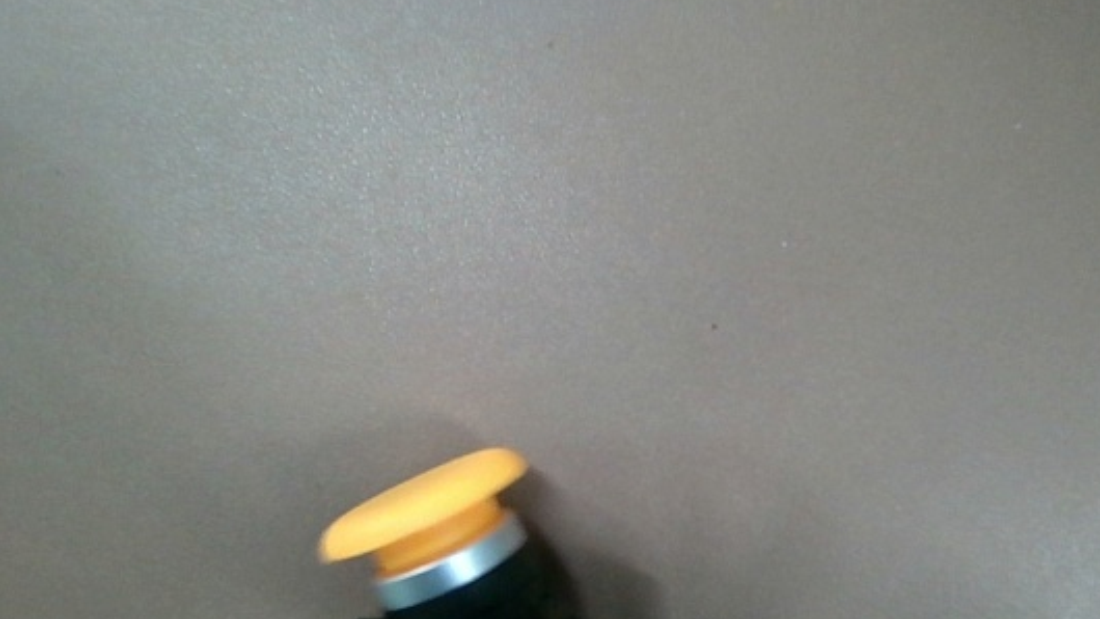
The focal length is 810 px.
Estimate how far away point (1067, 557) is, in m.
0.173
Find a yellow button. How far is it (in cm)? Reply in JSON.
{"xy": [432, 516], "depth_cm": 14.0}
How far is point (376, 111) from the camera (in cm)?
17.0
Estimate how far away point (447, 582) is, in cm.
13.9
